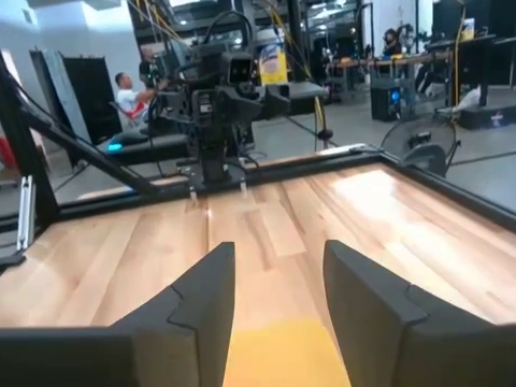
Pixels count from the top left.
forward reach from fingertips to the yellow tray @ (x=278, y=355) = 9.9 cm.
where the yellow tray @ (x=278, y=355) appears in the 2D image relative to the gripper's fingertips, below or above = Below.
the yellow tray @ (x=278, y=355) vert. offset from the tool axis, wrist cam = 14.1 cm down.
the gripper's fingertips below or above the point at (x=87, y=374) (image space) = Above.
